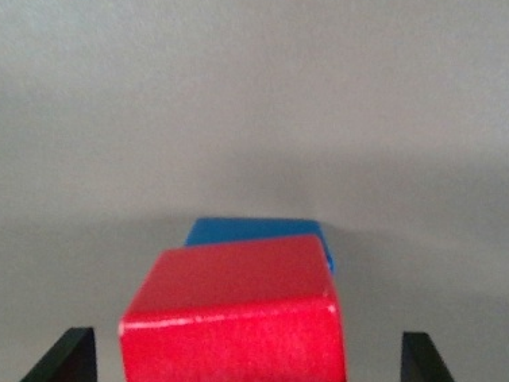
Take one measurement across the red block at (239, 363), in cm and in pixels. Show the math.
Real span ≈ 5.3 cm
Edges: (126, 374), (343, 354)
Apparent span = sqrt((343 - 126)^2 + (374 - 354)^2) = 218 px
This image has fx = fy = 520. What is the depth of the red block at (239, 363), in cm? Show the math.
Depth = focal length * real span / apparent span = 520 * 5.3 / 218 = 12.6 cm
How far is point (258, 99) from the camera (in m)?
0.20
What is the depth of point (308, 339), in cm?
12.6
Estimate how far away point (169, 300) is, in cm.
13.2
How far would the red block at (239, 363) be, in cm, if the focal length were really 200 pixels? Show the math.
Depth = focal length * real span / apparent span = 200 * 5.3 / 218 = 4.9 cm
